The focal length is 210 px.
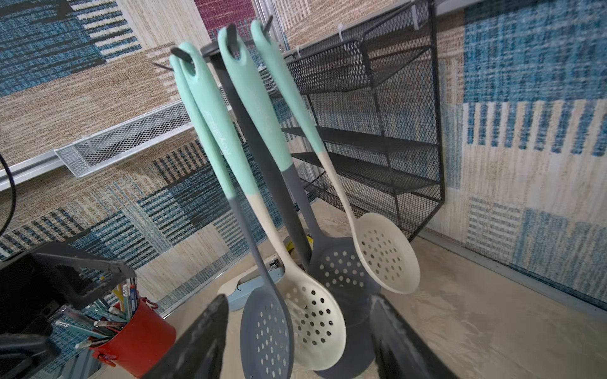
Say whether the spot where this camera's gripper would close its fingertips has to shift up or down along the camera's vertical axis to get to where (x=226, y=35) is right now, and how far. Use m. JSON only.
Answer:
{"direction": "up", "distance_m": 0.142}

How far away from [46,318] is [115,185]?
1.147 feet

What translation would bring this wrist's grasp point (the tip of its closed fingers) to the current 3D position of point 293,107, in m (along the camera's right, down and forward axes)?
(-0.006, -0.114, 0.087)

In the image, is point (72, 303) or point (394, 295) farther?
point (394, 295)

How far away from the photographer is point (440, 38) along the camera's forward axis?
0.953ft

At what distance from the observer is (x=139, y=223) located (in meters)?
0.518

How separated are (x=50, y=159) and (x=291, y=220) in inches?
19.04

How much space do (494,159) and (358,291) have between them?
0.883 feet

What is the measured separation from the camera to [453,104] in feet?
1.050

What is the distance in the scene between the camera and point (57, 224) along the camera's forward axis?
44.4 cm

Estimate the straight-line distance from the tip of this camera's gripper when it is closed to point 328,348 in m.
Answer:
0.192

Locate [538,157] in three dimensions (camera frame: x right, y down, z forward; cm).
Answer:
(30.7, -3.6, 27.3)

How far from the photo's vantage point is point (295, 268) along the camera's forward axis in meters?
0.236

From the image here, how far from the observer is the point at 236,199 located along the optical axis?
19.7 centimetres

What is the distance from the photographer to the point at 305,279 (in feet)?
0.811

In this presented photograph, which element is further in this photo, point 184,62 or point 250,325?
point 250,325

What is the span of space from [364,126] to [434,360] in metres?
0.467

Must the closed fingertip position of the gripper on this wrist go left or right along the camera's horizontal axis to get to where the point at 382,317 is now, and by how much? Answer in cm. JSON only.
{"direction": "right", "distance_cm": 3.2}

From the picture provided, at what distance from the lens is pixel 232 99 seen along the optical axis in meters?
0.179

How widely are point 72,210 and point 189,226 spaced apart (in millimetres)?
230

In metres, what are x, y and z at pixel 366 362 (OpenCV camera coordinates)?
(0.098, 0.240, 0.313)

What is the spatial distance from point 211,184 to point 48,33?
37.7cm

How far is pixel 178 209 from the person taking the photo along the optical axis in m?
0.554

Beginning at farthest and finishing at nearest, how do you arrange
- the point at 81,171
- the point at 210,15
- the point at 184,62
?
the point at 210,15
the point at 81,171
the point at 184,62

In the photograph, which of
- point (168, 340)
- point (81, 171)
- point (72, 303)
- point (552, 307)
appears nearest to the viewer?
point (72, 303)

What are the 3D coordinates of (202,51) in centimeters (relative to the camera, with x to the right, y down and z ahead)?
(-7.2, -9.4, 15.8)
